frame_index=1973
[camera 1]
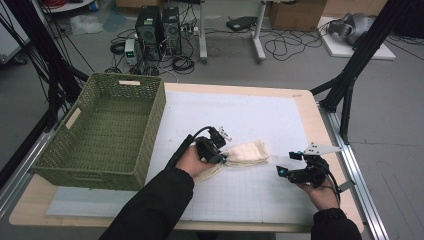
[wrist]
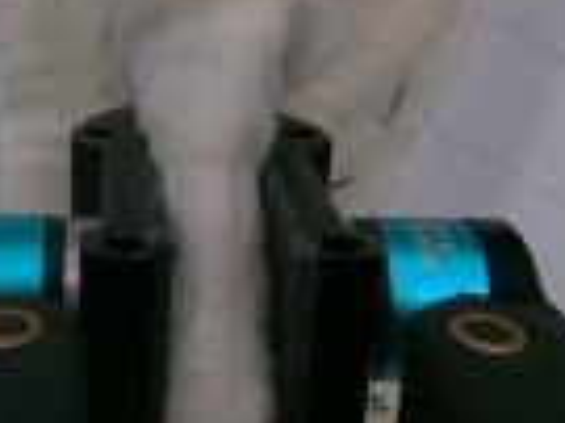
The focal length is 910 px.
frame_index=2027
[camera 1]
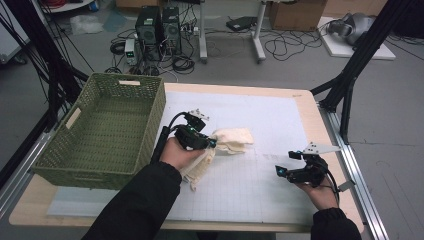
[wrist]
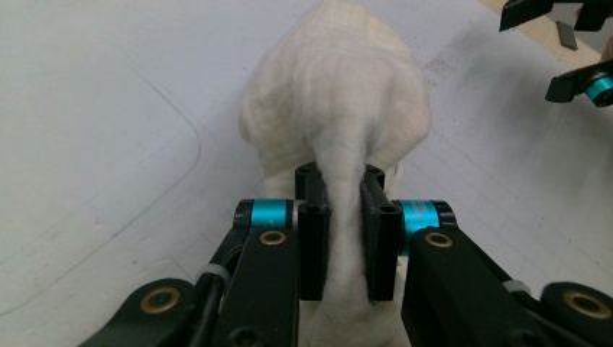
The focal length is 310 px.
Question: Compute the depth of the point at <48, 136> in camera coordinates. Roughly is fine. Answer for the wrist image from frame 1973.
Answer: 4 in, roughly.

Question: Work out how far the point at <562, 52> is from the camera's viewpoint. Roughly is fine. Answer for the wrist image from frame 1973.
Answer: The point at <562, 52> sits about 6 in away.

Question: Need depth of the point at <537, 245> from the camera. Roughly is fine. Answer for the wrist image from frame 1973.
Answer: I'd say 5 in.

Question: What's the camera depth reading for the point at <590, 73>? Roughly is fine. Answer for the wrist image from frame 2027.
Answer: It's roughly 8 in from the lens.

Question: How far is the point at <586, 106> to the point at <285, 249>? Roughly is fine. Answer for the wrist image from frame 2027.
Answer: 15 in

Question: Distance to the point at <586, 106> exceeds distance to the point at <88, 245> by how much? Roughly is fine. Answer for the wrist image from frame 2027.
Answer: 6 in farther.

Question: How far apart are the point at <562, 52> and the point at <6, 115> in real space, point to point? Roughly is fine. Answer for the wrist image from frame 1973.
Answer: They're about 3 in apart.

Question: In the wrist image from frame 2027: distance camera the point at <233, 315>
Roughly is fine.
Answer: 2 in.

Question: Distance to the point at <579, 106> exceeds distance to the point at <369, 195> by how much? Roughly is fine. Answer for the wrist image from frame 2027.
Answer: It's 9 in farther away.

